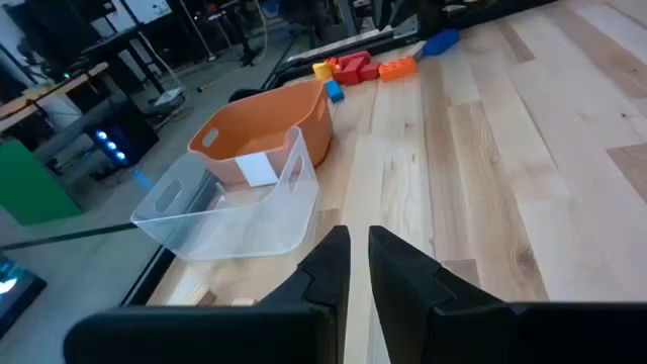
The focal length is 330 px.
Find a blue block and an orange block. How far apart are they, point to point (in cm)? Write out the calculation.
Blue block: pixel (441, 41), depth ≈ 60.4 cm
Orange block: pixel (394, 70), depth ≈ 58.6 cm
Difference in the image plane ≈ 10.8 cm
Depth difference = 60.4 - 58.6 = 1.8 cm
Straight-line distance = √(difference in the image plane² + depth difference²) = √(10.8² + 1.8²) = 10.9 cm
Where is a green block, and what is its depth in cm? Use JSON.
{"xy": [34, 198], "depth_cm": 293.0}
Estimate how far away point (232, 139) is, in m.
0.569
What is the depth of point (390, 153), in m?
0.429
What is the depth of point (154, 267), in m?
0.405
